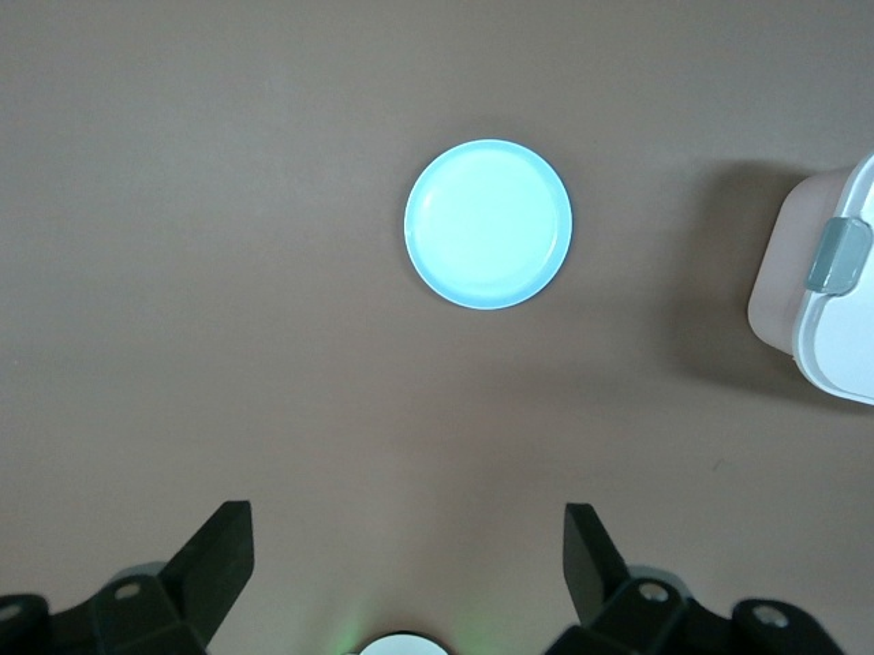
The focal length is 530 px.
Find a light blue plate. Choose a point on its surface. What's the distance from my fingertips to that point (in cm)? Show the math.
Where the fingertips would meet: pixel (408, 533), depth ≈ 16.4 cm
Light blue plate: pixel (486, 221), depth ≈ 59.7 cm
Ahead = object depth − fingertip depth = 59.7 − 16.4 = 43.3 cm
Right of the fingertips ≈ 6.2 cm
Down from the fingertips ≈ -18.8 cm
Straight-line distance = √(ahead² + right² + down²) = √(43.3² + 6.2² + (-18.8)²) = 47.6 cm
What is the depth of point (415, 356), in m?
0.637
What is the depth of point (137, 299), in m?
0.631
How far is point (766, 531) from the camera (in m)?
0.673
